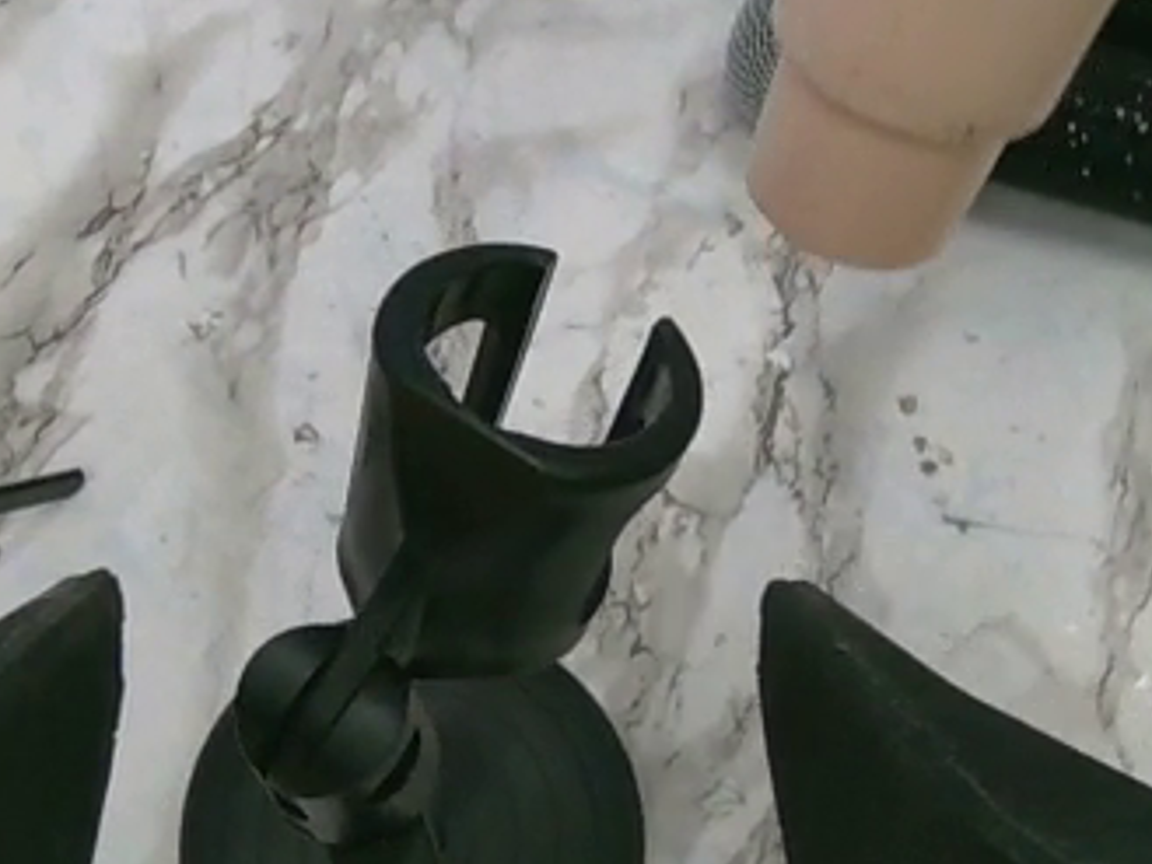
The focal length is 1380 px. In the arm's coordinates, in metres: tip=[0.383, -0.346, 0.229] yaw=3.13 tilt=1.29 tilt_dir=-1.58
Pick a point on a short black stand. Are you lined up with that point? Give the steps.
Short black stand: at (509, 459)
Where the gripper would land if it went straight down: (449, 662)
Error right in the picture ≈ 0.008 m
Error up in the picture ≈ 0.016 m
Picture right, in the arm's axes = (cos(yaw), sin(yaw)) = (cos(3.13), sin(3.13)) = (-1.000, 0.012)
Picture up, in the arm's axes = (-sin(yaw), cos(yaw)) = (-0.012, -1.000)
Move = error right × picture right + error up × picture up = 0.008 × (-1.000, 0.012) + 0.016 × (-0.012, -1.000) = (-0.008, -0.016) m
Target = tip + move = (0.383, -0.346) + (-0.008, -0.016) = (0.375, -0.362) m
Length of the move = √((-0.008)² + (-0.016)²) = 0.018 m
Lined up (within 0.02 m)? 0.018 < 0.02, so yes
